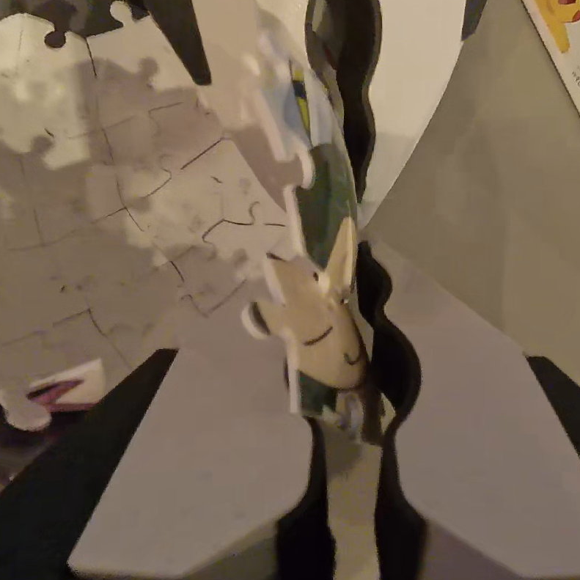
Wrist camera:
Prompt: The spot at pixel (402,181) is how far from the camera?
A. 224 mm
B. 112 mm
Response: A. 224 mm

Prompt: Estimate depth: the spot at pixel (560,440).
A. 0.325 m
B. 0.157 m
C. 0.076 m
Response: C. 0.076 m

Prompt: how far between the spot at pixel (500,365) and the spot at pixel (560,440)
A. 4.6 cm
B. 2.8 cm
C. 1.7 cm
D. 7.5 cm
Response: C. 1.7 cm

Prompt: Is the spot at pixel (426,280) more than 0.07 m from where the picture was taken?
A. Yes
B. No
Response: A. Yes

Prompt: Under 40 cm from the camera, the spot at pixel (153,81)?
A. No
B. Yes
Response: B. Yes

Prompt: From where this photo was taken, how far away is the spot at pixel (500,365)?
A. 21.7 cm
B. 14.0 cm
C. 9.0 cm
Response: C. 9.0 cm

